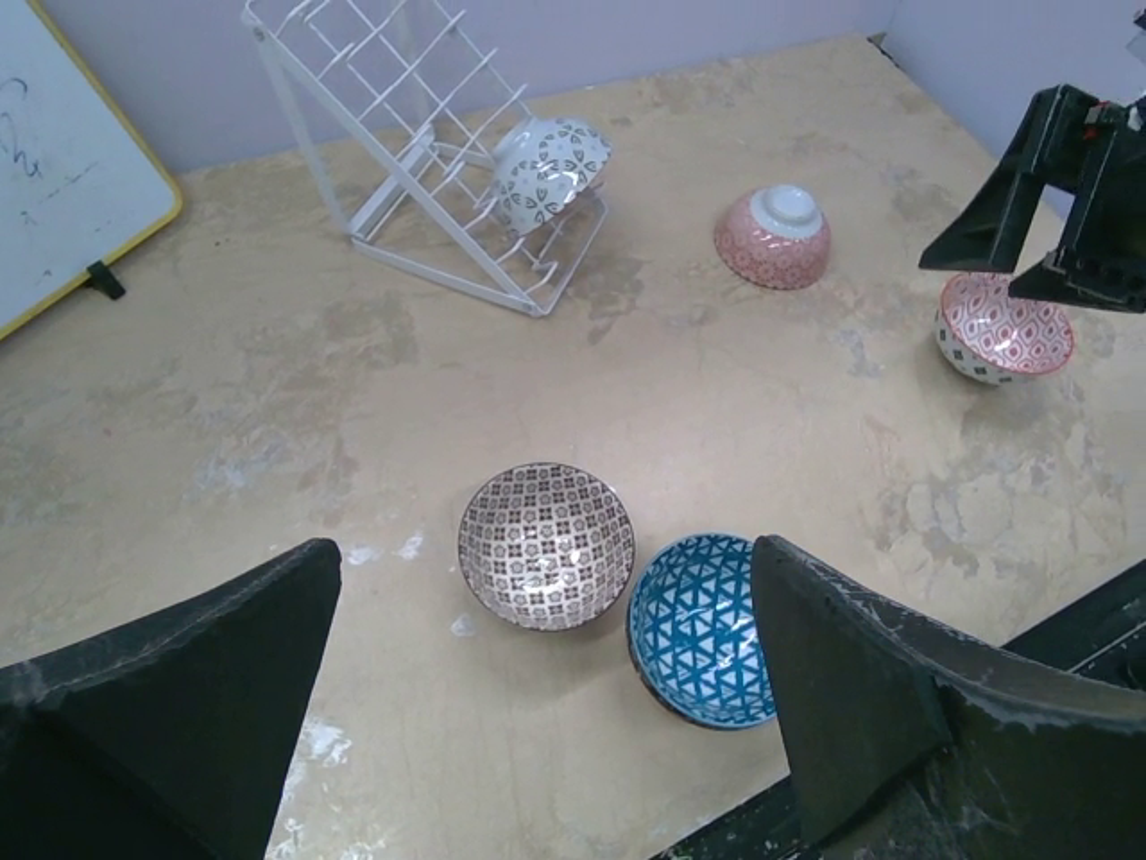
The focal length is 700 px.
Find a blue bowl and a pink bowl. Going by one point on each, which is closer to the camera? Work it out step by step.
Blue bowl: at (693, 645), depth ≈ 46.3 cm
Pink bowl: at (774, 237), depth ≈ 64.3 cm
Depths: 46.3 < 64.3
Closer to the camera: blue bowl
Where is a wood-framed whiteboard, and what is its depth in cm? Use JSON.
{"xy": [85, 189], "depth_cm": 56.1}
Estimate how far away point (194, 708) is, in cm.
9.1
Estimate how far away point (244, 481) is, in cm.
51.6
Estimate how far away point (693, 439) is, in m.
0.575
